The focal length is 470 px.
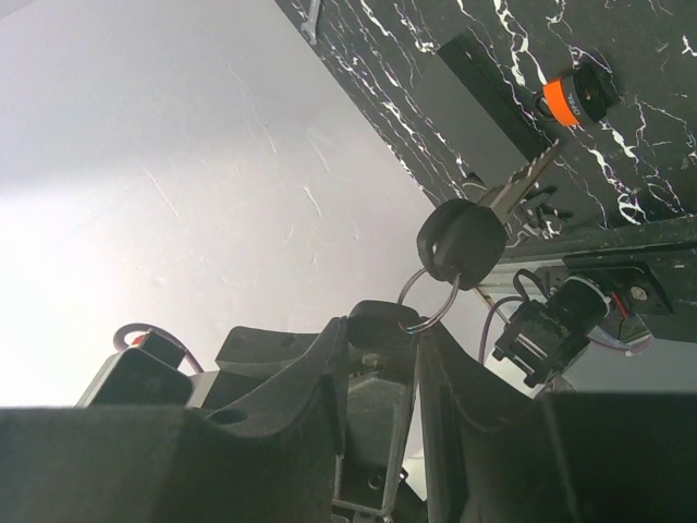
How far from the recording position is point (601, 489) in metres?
0.029

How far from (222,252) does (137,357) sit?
0.546 meters

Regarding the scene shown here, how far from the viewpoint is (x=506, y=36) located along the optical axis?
0.415 m

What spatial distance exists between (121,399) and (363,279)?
2.014ft

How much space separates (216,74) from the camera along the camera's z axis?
2.599 feet

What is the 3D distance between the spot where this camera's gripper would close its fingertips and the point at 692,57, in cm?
30.7

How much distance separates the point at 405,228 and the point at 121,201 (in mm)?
459

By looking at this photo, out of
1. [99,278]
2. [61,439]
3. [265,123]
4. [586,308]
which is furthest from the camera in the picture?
[265,123]

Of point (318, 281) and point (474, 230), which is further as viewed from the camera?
point (318, 281)

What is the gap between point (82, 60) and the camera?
0.752 metres

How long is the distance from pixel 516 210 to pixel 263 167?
1.396ft

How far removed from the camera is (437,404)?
0.087m

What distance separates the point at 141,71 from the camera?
0.769m

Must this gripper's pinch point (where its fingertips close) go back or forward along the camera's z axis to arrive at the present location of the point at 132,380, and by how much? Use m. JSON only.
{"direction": "forward", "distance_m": 0.091}

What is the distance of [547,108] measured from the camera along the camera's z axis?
43.2 cm

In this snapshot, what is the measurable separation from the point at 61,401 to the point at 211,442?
2.674ft

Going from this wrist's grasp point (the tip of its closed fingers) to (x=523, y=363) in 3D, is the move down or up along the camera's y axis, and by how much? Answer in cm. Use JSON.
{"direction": "down", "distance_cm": 9.5}

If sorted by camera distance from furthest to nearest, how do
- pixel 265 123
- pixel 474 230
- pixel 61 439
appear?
pixel 265 123 → pixel 474 230 → pixel 61 439

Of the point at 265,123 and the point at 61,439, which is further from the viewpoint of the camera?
the point at 265,123

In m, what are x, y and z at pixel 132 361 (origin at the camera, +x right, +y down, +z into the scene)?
(-0.107, 0.050, 0.246)

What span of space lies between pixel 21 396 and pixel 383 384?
740 mm

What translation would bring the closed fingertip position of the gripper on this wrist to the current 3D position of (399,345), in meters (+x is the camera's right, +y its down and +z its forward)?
(0.005, 0.009, 0.013)

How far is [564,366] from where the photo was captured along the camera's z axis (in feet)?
1.651

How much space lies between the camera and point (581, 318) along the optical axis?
0.530m

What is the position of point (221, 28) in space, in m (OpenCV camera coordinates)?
(-0.206, -0.381, 0.797)

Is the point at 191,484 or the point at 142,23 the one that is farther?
the point at 142,23

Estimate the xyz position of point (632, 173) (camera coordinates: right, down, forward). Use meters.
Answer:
(0.255, -0.079, 0.401)
